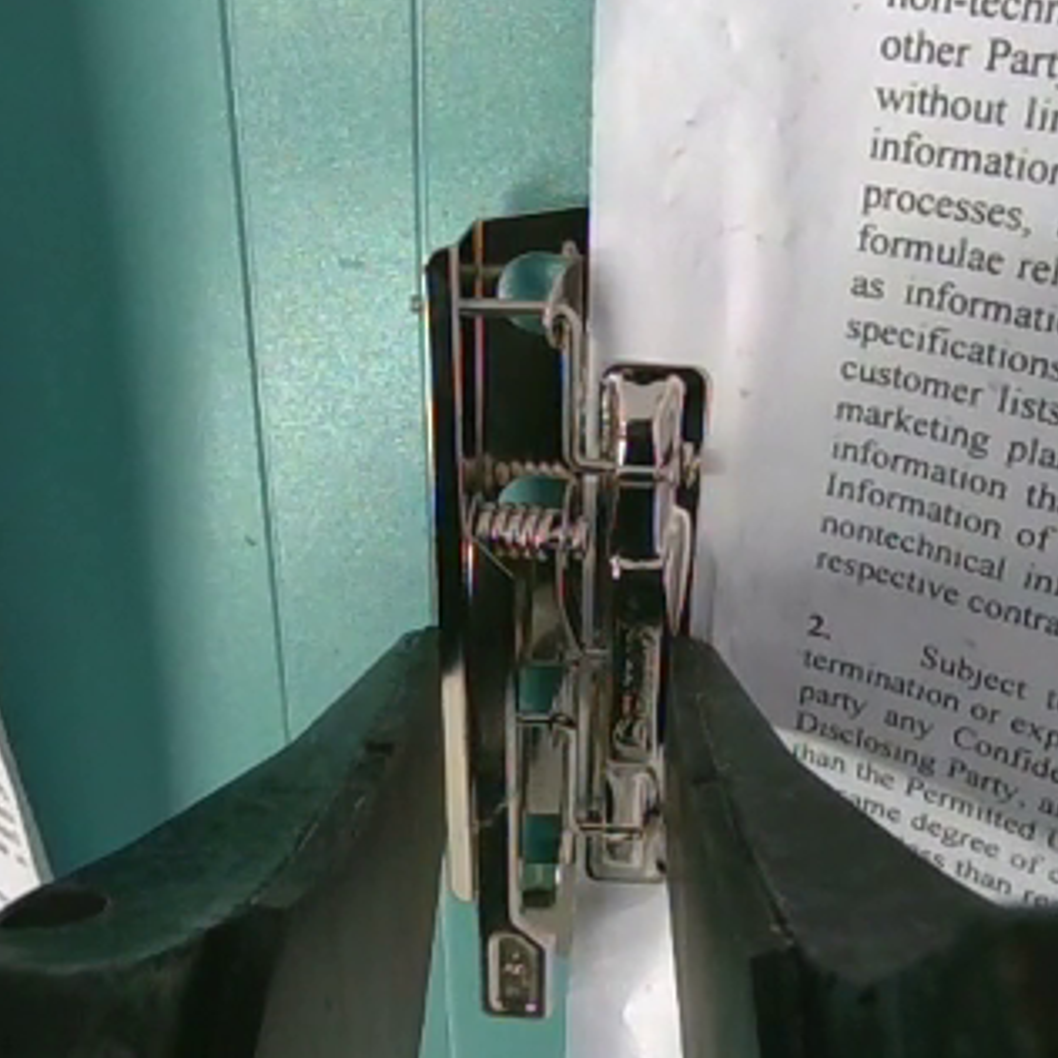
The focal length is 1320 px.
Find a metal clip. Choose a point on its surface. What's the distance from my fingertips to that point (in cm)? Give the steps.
Where the fingertips would meet: pixel (558, 672), depth ≈ 14.9 cm
Metal clip: pixel (560, 467), depth ≈ 13.0 cm
Ahead = object depth - fingertip depth = 13.0 - 14.9 = -1.9 cm
Right of the fingertips ≈ 0.1 cm
Down from the fingertips ≈ -2.3 cm
Distance = sqrt(ahead^2 + right^2 + down^2) = sqrt((-1.9)^2 + 0.1^2 + (-2.3)^2) = 3.0 cm
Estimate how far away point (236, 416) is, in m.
0.168
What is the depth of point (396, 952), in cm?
10.2
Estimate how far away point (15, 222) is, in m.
0.175
